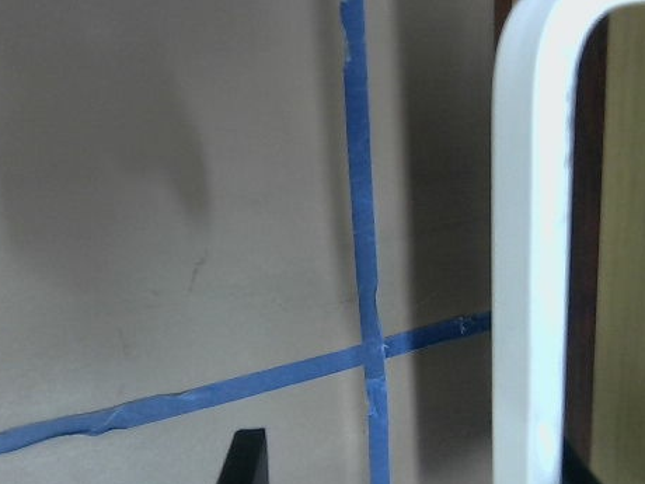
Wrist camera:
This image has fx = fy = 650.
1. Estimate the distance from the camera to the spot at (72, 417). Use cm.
approximately 24.5 centimeters
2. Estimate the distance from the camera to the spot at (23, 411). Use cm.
approximately 23.8 centimeters
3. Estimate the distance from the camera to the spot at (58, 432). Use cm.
approximately 24.5 centimeters
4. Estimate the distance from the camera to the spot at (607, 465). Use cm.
approximately 15.0 centimeters
